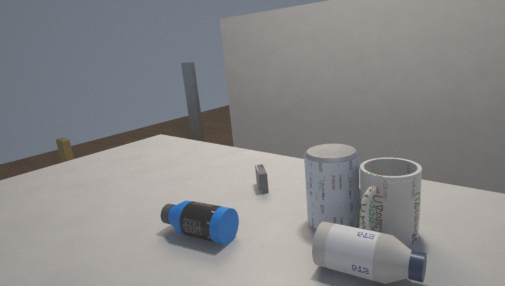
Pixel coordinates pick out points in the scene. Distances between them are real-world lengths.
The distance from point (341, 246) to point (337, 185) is 9.9 cm.
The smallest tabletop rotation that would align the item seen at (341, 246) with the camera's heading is 56°.
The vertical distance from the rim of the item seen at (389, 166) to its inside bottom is 9.2 cm.
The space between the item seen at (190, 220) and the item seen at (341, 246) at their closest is 12.8 cm.
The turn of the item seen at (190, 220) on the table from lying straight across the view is 30°.
